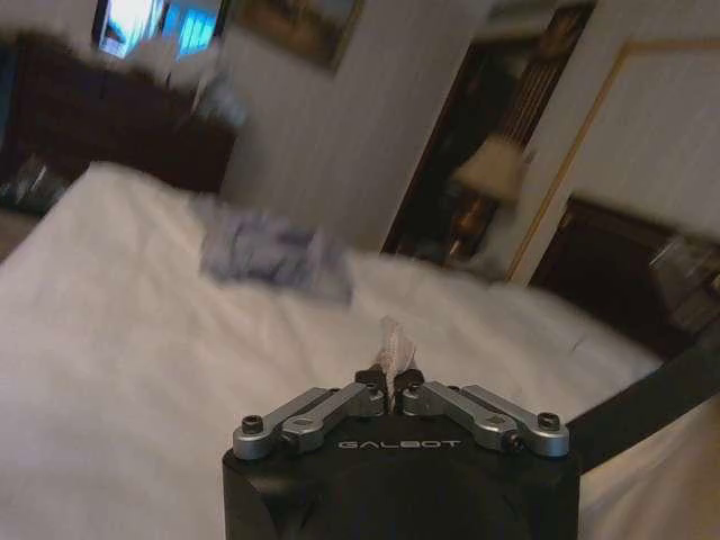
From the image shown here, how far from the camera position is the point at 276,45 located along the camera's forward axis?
312.1 cm

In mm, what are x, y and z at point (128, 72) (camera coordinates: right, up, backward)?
(-1316, 1148, -2479)

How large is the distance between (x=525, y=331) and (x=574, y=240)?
41.34 inches

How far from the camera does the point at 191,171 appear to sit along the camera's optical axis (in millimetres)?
2791

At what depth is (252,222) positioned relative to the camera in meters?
1.184

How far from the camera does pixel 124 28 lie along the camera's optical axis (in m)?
2.740

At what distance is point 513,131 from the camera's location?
2.879m

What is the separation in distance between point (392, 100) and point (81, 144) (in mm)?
2237

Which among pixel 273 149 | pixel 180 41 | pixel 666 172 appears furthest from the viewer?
pixel 273 149

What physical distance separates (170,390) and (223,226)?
2.066ft

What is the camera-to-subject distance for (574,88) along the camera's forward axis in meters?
2.543

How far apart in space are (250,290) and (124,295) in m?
0.286

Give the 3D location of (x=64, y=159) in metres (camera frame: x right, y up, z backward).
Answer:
(-1.713, 0.673, -2.530)

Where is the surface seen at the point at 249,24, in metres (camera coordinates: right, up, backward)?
(-0.773, 1.724, -3.012)

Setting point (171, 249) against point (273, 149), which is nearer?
point (171, 249)

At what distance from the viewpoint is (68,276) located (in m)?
0.730

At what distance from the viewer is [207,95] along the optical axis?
8.712 ft

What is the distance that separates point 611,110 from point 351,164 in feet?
6.408

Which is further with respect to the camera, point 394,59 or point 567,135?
point 394,59

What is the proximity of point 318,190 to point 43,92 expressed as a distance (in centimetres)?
189.6

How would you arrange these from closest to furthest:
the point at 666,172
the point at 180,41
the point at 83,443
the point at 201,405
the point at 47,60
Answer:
the point at 83,443
the point at 201,405
the point at 666,172
the point at 47,60
the point at 180,41

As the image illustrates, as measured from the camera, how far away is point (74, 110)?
96.64 inches

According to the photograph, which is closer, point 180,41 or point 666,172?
point 666,172
